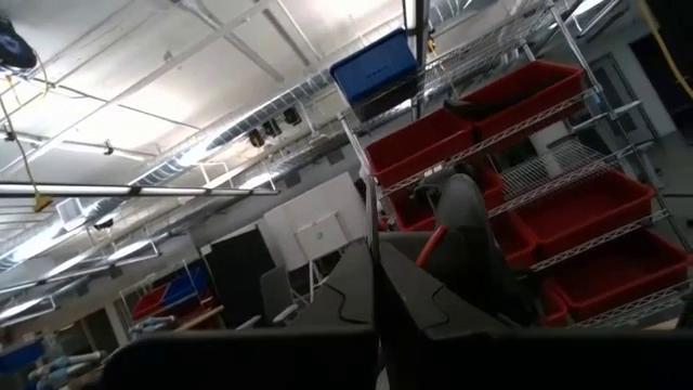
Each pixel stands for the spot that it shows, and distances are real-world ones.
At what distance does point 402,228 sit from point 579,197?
82.2 cm

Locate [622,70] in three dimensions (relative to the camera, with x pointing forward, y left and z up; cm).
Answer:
(455.8, -359.7, 167.1)

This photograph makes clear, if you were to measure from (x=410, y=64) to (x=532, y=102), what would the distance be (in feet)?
2.052

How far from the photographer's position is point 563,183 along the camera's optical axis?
4.775ft

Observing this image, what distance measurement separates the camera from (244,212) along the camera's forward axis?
5.184 m

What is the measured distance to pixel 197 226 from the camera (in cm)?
529.7

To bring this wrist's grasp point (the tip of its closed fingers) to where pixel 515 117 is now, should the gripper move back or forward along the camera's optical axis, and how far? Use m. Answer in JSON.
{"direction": "forward", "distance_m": 1.192}

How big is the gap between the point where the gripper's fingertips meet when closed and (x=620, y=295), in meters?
1.563

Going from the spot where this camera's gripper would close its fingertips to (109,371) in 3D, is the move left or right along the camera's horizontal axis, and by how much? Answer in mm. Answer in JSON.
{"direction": "left", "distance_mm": 34}

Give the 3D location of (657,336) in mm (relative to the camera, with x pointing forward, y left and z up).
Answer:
(37, -33, -15)

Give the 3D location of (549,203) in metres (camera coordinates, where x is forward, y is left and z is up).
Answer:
(1.479, -0.853, -0.022)

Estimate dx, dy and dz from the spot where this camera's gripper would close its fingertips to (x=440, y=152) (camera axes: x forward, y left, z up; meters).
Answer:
(1.611, -0.439, 0.244)

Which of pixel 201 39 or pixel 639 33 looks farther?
pixel 639 33

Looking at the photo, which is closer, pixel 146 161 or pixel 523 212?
pixel 523 212

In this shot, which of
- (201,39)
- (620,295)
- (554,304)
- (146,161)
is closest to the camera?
(620,295)

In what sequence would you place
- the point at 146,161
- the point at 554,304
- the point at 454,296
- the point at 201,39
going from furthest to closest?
the point at 146,161, the point at 201,39, the point at 554,304, the point at 454,296

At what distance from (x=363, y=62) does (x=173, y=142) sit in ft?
9.605

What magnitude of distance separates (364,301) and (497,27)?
4.568 metres

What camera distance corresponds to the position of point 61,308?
191.01 inches

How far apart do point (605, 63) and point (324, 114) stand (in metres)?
3.812

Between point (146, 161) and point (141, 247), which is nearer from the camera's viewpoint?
point (146, 161)

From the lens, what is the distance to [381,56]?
1.730 metres

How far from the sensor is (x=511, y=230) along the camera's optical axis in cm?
179.3

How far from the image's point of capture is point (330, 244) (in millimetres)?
4222

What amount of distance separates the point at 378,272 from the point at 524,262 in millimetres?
1802

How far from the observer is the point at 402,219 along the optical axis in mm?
1908

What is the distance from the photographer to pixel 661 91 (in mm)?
4422
